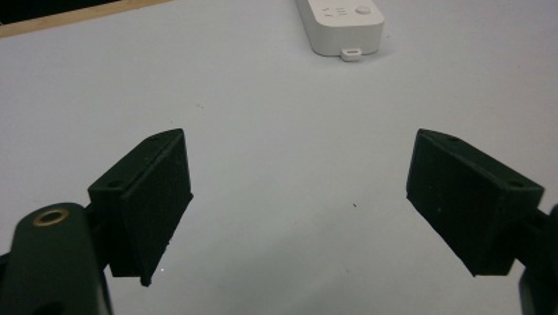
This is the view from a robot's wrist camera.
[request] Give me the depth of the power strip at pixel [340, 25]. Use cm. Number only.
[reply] 27.7
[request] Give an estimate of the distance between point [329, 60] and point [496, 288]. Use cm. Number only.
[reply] 23.2
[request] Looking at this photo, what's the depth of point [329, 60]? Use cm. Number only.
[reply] 29.8
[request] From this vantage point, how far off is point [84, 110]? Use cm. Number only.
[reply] 25.2
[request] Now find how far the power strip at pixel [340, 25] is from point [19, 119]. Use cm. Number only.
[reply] 29.3
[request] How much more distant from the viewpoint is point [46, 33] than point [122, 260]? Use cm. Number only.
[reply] 27.7
